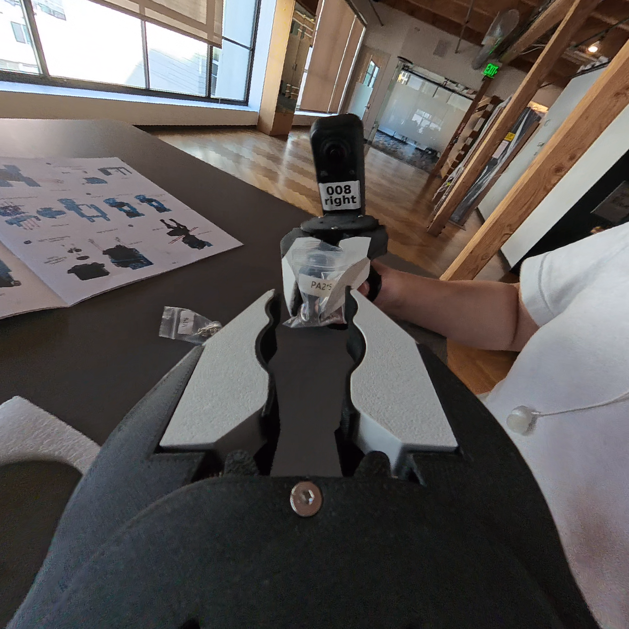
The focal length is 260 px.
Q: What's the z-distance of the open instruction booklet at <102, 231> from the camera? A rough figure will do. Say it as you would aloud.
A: three hundred two millimetres
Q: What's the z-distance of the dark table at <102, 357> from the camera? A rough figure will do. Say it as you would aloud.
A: two hundred four millimetres
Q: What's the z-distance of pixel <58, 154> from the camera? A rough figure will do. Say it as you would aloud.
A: three hundred ninety millimetres
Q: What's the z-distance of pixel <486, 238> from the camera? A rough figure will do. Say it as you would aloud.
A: two thousand sixty-two millimetres
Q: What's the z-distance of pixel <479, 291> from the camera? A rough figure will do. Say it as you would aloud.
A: three hundred forty-six millimetres
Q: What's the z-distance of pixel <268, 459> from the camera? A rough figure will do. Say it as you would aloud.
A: one hundred eighty-nine millimetres
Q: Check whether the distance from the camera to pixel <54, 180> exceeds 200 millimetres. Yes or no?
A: yes
